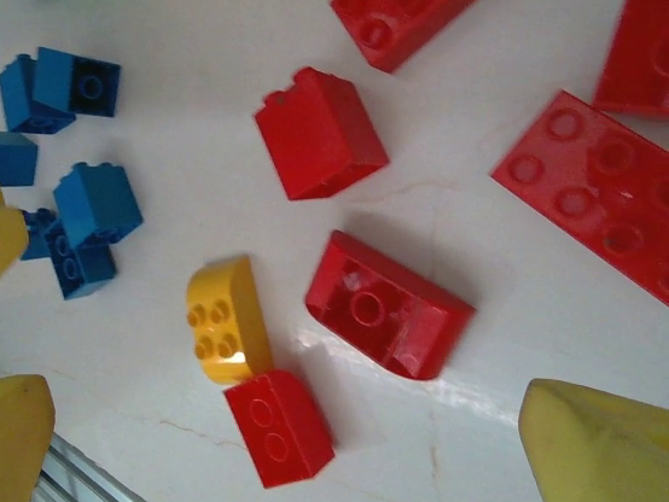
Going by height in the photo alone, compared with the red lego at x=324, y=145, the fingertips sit lower.
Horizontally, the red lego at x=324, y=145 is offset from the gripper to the right.
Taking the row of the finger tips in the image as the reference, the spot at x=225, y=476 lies below it.
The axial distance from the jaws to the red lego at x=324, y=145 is 10 cm.
